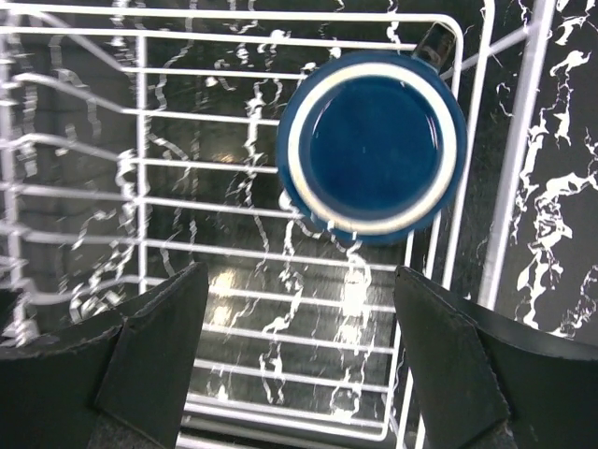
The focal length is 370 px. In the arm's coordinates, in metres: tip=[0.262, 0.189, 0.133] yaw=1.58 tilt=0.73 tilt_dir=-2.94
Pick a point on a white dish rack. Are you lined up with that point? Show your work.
White dish rack: at (32, 18)
Where the gripper would land if lowered straight down: (328, 229)
Error right in the image ~ -0.220 m
Error up in the image ~ 0.156 m
Image right, in the arm's axes = (cos(yaw), sin(yaw)) = (cos(1.58), sin(1.58)) = (-0.009, 1.000)
Image up, in the arm's axes = (-sin(yaw), cos(yaw)) = (-1.000, -0.009)
Move = error right * image right + error up * image up = -0.220 * (-0.009, 1.000) + 0.156 * (-1.000, -0.009) = (-0.154, -0.221) m
Goal = tip + move = (0.262, 0.189) + (-0.154, -0.221) = (0.108, -0.032) m
Distance to move = sqrt((-0.154)**2 + (-0.221)**2) = 0.269 m
Lined up (within 0.02 m)? 0.269 >= 0.02, so no
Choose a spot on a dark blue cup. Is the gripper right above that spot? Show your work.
Dark blue cup: at (372, 137)
Where the gripper would land if lowered straight down: (328, 229)
Error right in the image ~ 0.029 m
Error up in the image ~ 0.056 m
Image right, in the arm's axes = (cos(yaw), sin(yaw)) = (cos(1.58), sin(1.58)) = (-0.009, 1.000)
Image up, in the arm's axes = (-sin(yaw), cos(yaw)) = (-1.000, -0.009)
Move = error right * image right + error up * image up = 0.029 * (-0.009, 1.000) + 0.056 * (-1.000, -0.009) = (-0.056, 0.028) m
Goal = tip + move = (0.262, 0.189) + (-0.056, 0.028) = (0.206, 0.217) m
Distance to move = sqrt((-0.056)**2 + 0.028**2) = 0.063 m
Lined up (within 0.02 m)? 0.063 >= 0.02, so no
